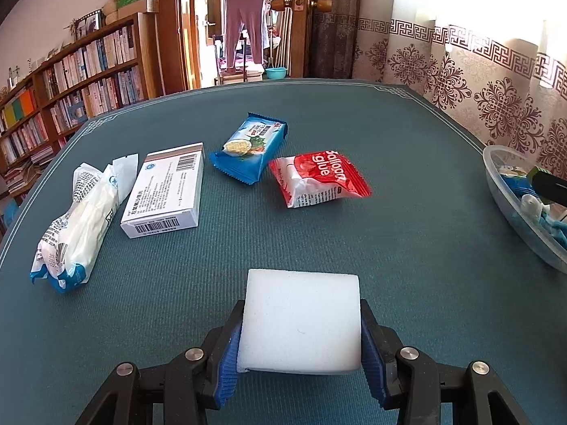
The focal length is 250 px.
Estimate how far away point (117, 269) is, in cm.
14.9
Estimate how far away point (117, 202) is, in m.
0.178
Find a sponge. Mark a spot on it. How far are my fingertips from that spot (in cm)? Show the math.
Where the fingertips would meet: pixel (303, 306), depth ~ 13.1 cm
Sponge: pixel (300, 321), depth ~ 9.8 cm
Ahead = object depth - fingertip depth = 9.8 - 13.1 = -3.3 cm
Right of the fingertips ~ -0.1 cm
Down from the fingertips ~ -0.2 cm
Total distance = sqrt(ahead**2 + right**2 + down**2) = sqrt((-3.3)**2 + (-0.1)**2 + (-0.2)**2) = 3.3 cm
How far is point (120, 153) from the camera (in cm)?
25.5
